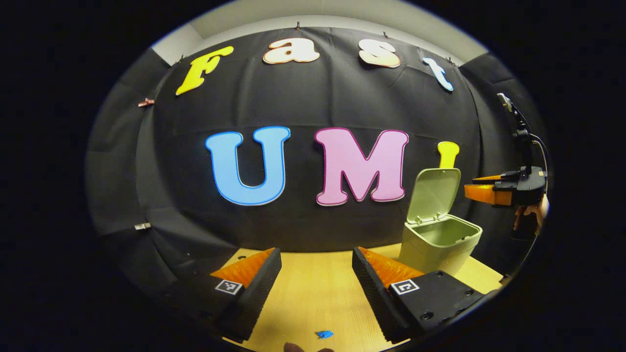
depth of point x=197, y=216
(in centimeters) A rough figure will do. 55
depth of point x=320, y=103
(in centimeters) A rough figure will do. 50
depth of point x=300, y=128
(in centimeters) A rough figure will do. 51
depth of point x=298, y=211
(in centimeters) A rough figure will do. 59
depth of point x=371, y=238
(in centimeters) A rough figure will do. 63
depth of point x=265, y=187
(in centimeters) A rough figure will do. 54
